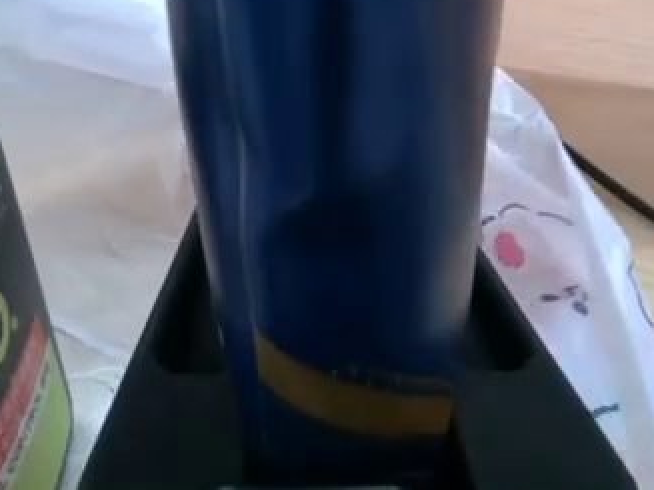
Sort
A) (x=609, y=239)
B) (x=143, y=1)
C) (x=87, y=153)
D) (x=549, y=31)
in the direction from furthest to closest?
(x=549, y=31), (x=87, y=153), (x=143, y=1), (x=609, y=239)

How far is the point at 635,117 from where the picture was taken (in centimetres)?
34.0

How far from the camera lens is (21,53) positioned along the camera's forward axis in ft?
0.625

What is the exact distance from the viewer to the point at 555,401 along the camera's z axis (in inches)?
3.09

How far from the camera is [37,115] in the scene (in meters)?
0.216

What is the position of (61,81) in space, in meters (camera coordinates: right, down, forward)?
(-0.089, -0.055, 0.208)

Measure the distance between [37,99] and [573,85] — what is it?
0.928 feet

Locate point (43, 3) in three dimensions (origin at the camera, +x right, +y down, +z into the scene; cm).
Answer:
(-8.4, -7.1, 18.3)

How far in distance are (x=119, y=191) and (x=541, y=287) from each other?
0.164 m

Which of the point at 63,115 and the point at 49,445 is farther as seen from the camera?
the point at 63,115

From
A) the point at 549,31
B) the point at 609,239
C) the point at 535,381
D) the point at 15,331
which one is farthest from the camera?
the point at 549,31

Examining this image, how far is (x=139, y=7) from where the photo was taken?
0.203m

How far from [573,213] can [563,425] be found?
0.109 meters

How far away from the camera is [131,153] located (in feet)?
0.825

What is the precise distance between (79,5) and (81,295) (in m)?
0.095

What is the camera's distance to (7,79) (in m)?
0.194

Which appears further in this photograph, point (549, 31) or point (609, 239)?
point (549, 31)

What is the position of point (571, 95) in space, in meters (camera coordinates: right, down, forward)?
(0.129, -0.080, 0.356)

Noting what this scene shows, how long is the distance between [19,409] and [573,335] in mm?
125

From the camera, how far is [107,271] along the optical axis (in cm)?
22.8

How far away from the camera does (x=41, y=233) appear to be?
9.49 inches

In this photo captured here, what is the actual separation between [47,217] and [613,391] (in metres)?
0.202

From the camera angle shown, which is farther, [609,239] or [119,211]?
[119,211]
